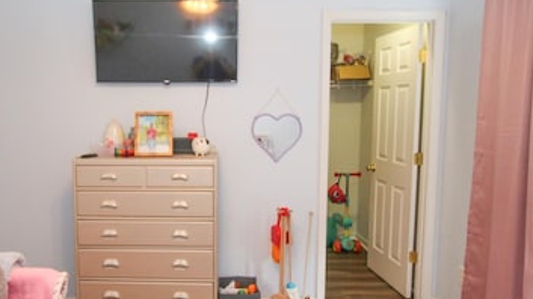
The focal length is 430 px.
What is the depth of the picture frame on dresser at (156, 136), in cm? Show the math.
Endpoints: (153, 110), (153, 157)
Physical size ≈ 30.2 cm
Size in the image = 157 - 110 = 47 px
Depth = focal length · physical size / size in the image = 430 · 30.2 / 47 = 276.3 cm
